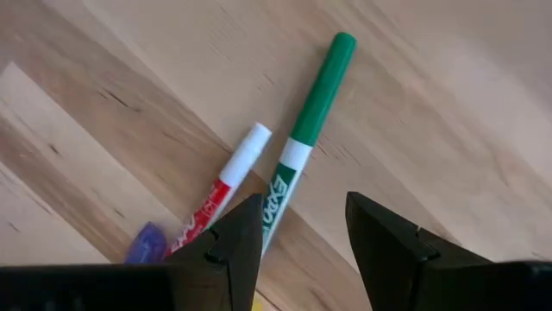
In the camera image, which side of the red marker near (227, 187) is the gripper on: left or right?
right

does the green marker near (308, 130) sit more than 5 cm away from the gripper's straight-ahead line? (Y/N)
N

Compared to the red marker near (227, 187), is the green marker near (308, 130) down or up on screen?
up

